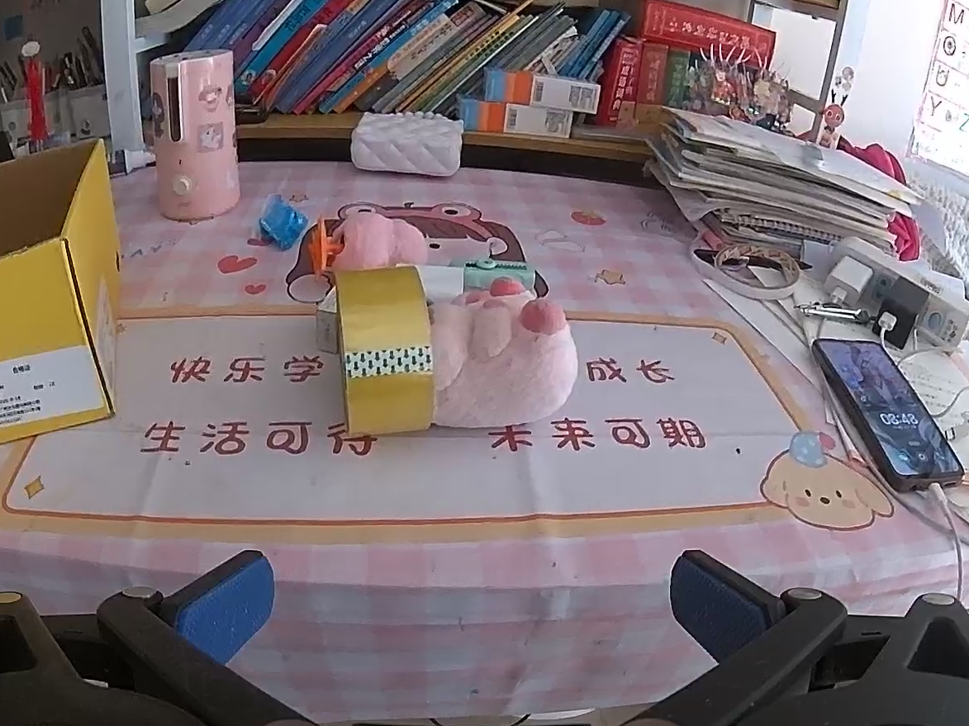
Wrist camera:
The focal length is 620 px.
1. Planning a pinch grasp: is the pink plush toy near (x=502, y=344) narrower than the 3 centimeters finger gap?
nope
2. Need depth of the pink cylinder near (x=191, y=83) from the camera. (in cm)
46.1 centimeters
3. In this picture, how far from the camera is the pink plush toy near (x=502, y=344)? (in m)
0.307 meters
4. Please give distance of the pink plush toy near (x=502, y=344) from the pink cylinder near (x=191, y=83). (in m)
0.406 meters
